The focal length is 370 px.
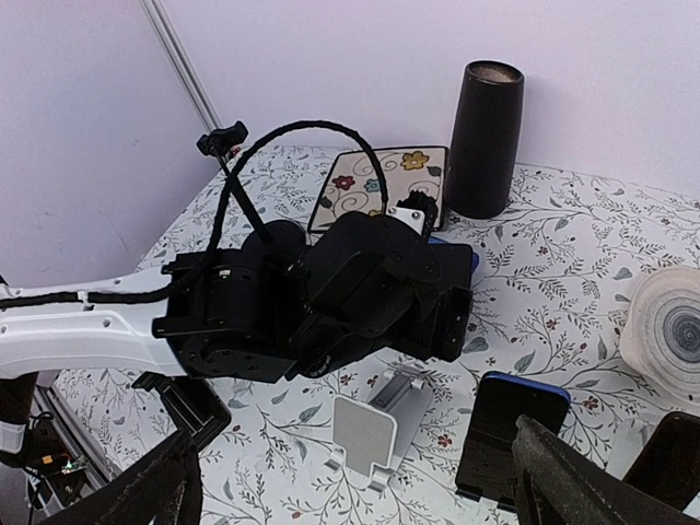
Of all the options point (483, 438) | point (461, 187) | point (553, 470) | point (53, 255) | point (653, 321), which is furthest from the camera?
point (53, 255)

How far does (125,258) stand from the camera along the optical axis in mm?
732

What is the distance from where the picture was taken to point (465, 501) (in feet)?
0.973

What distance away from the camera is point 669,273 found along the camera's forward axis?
0.352 metres

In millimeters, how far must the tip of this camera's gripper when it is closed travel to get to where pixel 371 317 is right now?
131

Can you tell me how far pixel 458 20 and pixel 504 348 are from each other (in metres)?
0.447

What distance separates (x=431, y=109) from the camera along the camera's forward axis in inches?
23.07

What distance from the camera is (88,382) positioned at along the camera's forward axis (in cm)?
51.7

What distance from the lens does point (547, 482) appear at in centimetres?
7.2

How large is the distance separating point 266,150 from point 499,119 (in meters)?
0.588

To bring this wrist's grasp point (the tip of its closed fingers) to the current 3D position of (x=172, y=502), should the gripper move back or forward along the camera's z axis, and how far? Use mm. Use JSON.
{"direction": "back", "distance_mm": 17}

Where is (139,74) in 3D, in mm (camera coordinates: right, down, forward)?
(-460, -404, 652)

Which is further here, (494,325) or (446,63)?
(446,63)

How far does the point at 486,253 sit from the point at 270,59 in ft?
1.758

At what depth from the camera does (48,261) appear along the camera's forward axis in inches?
22.43

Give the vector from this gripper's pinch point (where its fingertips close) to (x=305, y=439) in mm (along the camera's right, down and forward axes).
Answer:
(-52, 147, 290)

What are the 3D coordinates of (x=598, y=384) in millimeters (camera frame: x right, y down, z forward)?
(267, 134, 326)

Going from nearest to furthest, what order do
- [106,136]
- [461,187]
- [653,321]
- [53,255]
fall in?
[653,321] < [461,187] < [53,255] < [106,136]

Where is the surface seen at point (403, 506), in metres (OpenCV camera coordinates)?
(0.051, 0.242, 0.310)

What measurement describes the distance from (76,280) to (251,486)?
57.6 cm

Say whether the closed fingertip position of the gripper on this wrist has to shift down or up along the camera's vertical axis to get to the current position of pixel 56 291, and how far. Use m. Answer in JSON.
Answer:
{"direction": "up", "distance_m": 0.030}

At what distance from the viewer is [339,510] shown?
32.1 cm

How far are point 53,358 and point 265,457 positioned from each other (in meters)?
0.263

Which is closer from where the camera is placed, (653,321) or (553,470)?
(553,470)

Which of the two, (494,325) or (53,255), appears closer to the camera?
(494,325)

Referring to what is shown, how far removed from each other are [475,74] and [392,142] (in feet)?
1.043

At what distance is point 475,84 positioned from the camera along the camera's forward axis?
0.373 meters
